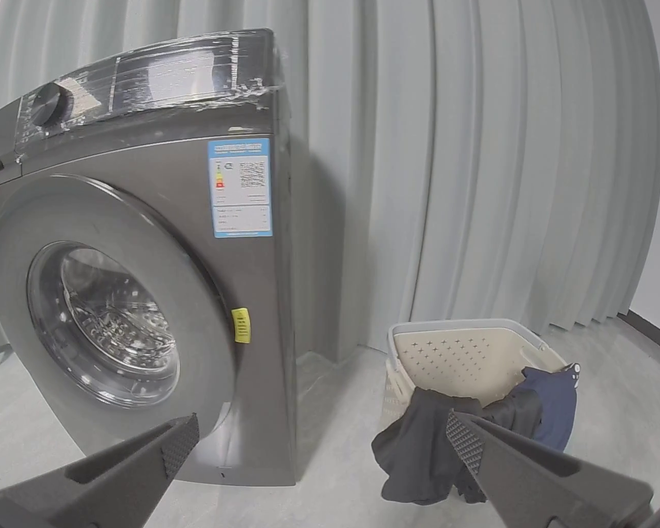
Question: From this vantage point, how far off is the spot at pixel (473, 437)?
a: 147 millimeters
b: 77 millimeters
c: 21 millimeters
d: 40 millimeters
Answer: b

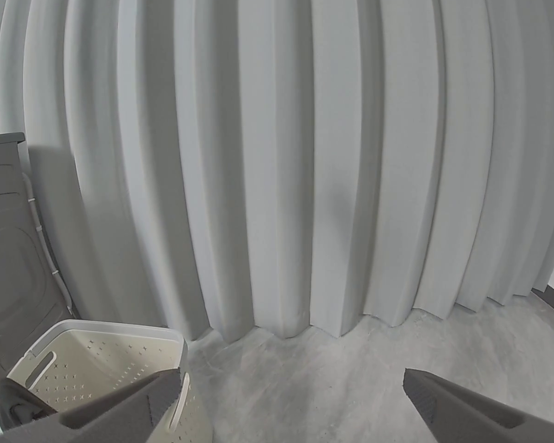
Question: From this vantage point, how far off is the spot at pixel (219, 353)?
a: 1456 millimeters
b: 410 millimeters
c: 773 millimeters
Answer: c

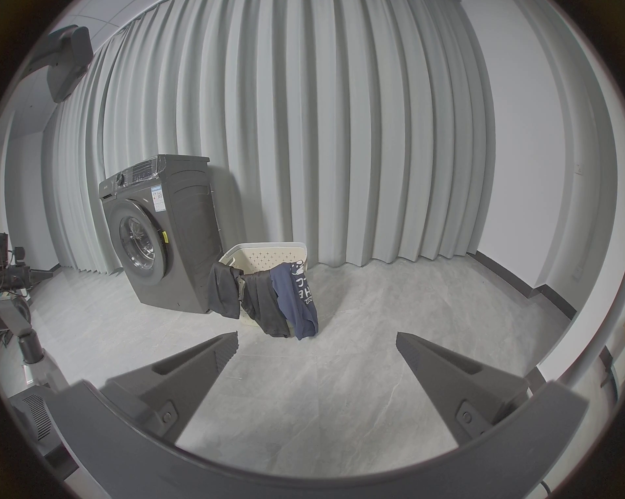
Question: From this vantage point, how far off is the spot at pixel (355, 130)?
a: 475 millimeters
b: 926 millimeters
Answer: b

